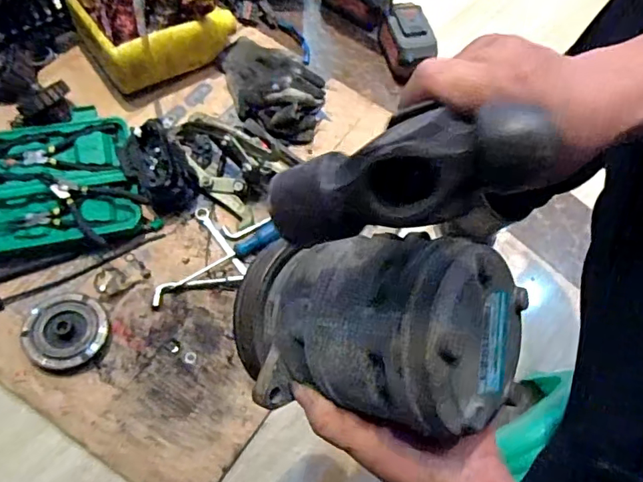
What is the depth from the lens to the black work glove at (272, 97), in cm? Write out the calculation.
Opposite edges: (218, 61), (319, 114)
Real span across the view ≈ 19.2 cm
Apparent span = sqrt((319 - 218)^2 + (114 - 61)^2) = 114 px
Focal length ≈ 500 px
Distance = focal length * real span / apparent span = 500 * 19.2 / 114 = 84.2 cm
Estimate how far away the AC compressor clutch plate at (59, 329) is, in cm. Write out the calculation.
Opposite edges: (20, 334), (109, 334)
Real span across the view ≈ 11.7 cm
Apparent span = 109 - 20 = 89 px
Distance = focal length * real span / apparent span = 500 * 11.7 / 89 = 65.7 cm
